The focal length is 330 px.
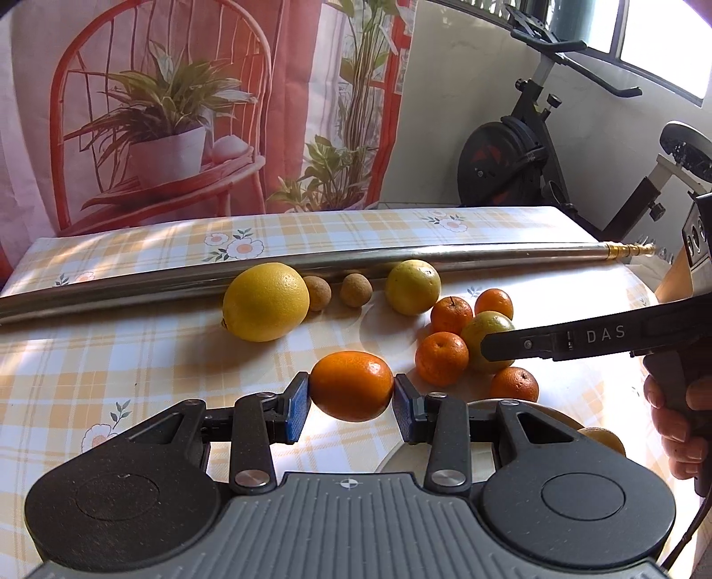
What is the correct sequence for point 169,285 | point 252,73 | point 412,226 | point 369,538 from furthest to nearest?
point 252,73 → point 412,226 → point 169,285 → point 369,538

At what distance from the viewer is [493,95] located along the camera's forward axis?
3.973 feet

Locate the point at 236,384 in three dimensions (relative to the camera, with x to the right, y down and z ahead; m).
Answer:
(-0.076, 0.056, 0.211)

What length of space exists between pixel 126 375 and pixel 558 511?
0.830 ft

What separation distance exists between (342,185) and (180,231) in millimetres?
603

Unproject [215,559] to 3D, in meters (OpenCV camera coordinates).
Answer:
(-0.021, 0.040, 0.037)

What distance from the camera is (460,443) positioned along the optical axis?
7.3 cm

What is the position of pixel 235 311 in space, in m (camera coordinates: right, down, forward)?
(-0.076, 0.007, 0.212)

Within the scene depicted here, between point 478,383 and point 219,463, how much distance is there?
7.41 inches

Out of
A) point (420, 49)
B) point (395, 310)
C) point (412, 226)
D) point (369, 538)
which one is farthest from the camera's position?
point (420, 49)

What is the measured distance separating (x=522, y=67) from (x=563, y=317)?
147.5 centimetres

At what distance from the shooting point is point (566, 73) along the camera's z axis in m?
0.892

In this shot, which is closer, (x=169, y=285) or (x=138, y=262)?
(x=169, y=285)

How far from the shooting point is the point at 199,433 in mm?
81

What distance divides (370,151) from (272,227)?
0.638 m

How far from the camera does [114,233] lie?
33.3cm

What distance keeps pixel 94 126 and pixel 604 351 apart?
1.923 ft

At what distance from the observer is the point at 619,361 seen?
10.44 inches

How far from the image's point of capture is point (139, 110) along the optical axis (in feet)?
1.180

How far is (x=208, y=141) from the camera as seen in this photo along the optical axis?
0.494 metres

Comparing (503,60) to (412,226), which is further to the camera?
(503,60)

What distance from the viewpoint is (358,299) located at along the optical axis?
0.272 meters

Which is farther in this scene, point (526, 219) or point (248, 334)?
point (526, 219)
